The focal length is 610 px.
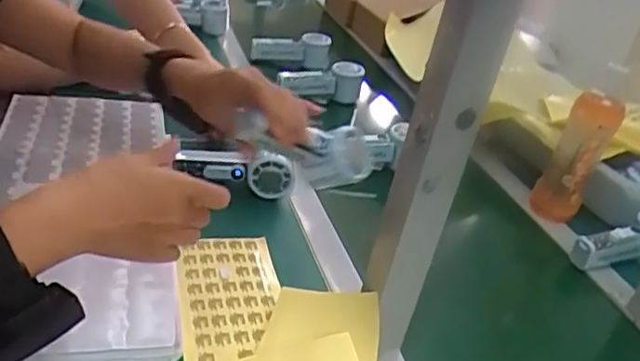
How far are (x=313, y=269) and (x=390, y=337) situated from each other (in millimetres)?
265

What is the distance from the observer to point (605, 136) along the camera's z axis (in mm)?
800

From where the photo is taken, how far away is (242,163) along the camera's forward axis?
0.753 meters

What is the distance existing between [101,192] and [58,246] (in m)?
0.048

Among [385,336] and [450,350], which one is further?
[450,350]

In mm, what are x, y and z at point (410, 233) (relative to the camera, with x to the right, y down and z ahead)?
(74, 44, 495)

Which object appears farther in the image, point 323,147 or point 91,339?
point 323,147

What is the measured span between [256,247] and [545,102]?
65.2 cm

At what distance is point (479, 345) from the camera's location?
3.258 ft

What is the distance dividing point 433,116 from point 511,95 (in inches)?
24.42

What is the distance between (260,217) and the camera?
2.584 ft

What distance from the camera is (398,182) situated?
491 mm

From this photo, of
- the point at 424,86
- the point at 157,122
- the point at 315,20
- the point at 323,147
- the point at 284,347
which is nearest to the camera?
the point at 424,86

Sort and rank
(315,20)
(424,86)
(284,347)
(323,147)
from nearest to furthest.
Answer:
(424,86), (284,347), (323,147), (315,20)

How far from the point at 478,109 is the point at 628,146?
54.5cm

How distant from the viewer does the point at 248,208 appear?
787mm

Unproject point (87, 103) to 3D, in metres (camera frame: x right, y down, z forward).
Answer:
(-0.352, -0.116, 0.918)

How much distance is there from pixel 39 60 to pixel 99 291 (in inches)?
12.65

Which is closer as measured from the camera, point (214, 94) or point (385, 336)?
point (385, 336)

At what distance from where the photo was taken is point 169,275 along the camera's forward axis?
559 mm

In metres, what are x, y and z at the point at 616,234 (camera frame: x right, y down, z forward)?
(0.377, 0.069, 0.770)

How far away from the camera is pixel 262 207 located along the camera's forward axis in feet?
2.559

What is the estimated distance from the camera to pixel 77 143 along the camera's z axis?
2.680ft
